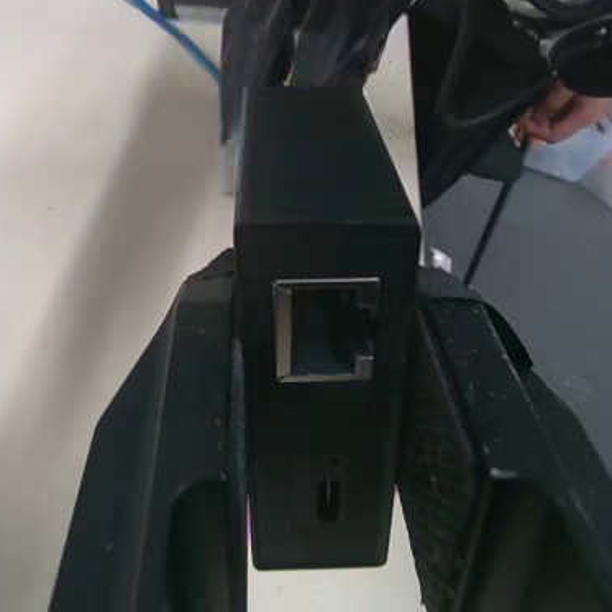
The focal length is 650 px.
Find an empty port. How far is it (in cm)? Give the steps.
Position in the image: (324, 328)
Endpoints: (274, 331), (375, 328)
Apparent size = √((375 - 274)² + (331 - 328)²) = 101 px
Real size ≈ 1.1 cm
Depth = focal length · real size / apparent size = 650 · 1.1 / 101 = 7.1 cm
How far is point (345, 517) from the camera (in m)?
0.09
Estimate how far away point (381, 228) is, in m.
0.07
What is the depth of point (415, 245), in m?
0.07
